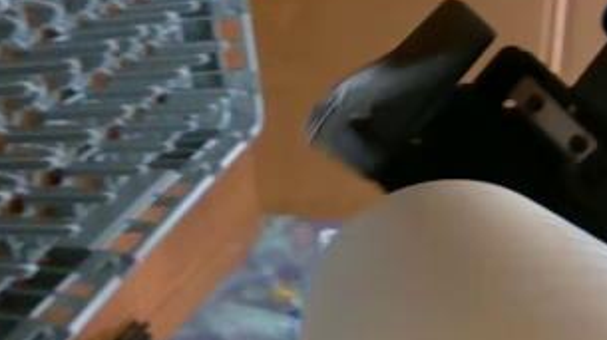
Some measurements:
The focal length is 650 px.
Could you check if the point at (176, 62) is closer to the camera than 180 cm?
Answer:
Yes
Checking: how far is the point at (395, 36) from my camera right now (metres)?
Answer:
About 0.920 m
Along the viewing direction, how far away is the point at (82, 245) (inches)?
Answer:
About 21.0 in
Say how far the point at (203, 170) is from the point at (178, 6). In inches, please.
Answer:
About 7.5 in
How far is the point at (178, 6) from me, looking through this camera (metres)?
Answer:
About 0.724 m
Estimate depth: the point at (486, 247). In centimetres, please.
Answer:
About 10.0 cm
